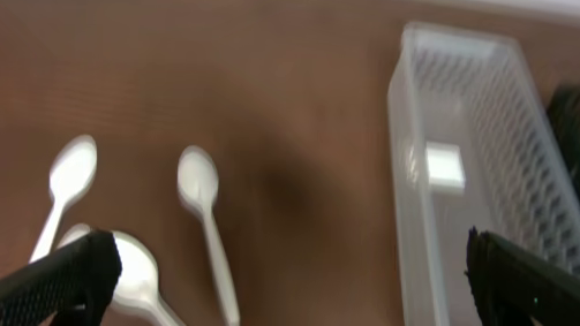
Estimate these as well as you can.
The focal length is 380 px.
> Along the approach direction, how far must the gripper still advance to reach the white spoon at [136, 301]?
129 mm.
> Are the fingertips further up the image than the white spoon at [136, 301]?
Yes.
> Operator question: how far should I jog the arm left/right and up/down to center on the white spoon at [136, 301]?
Left: 120 mm, down: 187 mm.
